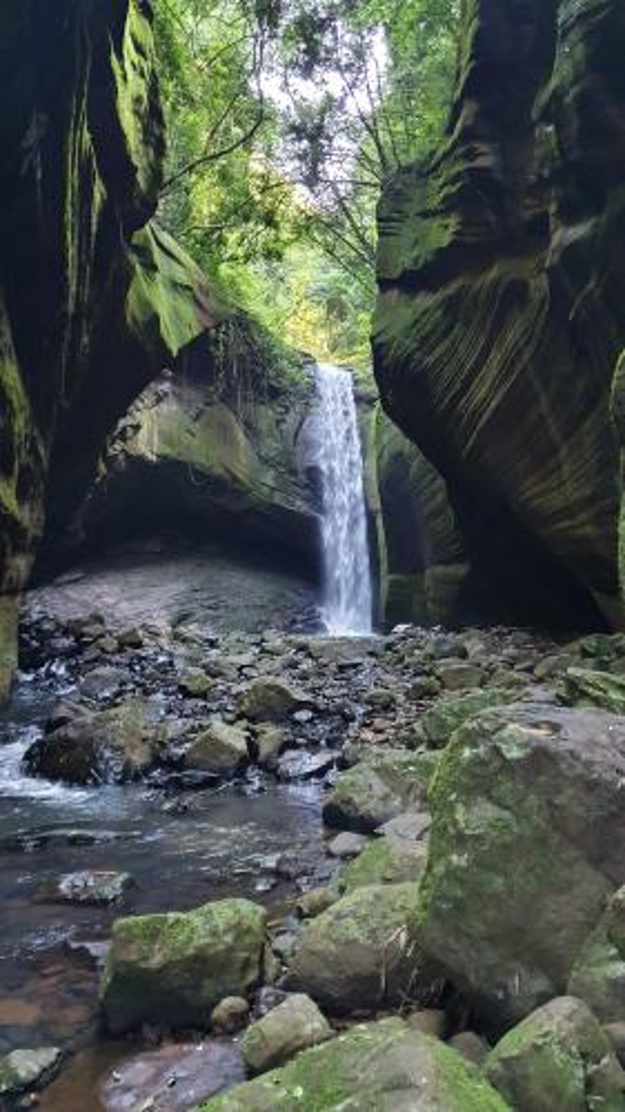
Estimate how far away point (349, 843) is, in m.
5.969
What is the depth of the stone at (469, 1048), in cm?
291.7
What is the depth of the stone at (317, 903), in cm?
473.0
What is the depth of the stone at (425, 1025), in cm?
314.6
